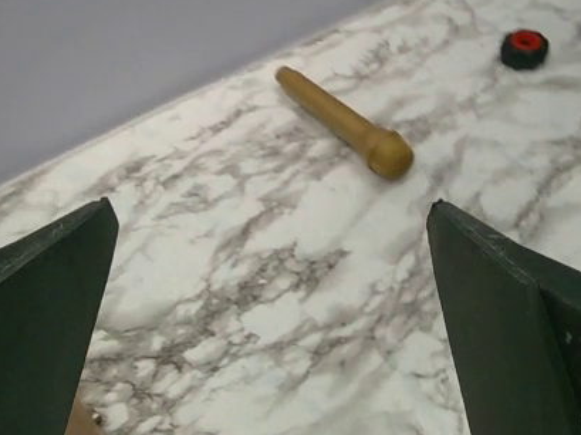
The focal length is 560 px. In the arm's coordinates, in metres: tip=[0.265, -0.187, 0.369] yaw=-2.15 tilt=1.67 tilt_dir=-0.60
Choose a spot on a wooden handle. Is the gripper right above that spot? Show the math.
Wooden handle: pixel (382, 148)
Where the gripper would land: below the image
Offset right in the image ≈ 0.063 m
Offset up in the image ≈ 0.324 m
Image right, in the arm's axes = (cos(yaw), sin(yaw)) = (cos(-2.15), sin(-2.15)) = (-0.547, -0.837)
Image up, in the arm's axes = (-sin(yaw), cos(yaw)) = (0.837, -0.547)
Move = offset right × image right + offset up × image up = 0.063 × (-0.547, -0.837) + 0.324 × (0.837, -0.547) = (0.237, -0.230) m
Target = tip + move = (0.265, -0.187) + (0.237, -0.230) = (0.502, -0.417) m
Distance to move = √(0.237² + (-0.230)²) = 0.330 m
Lined up (within 0.02 m)? 0.330 ≥ 0.02, so no
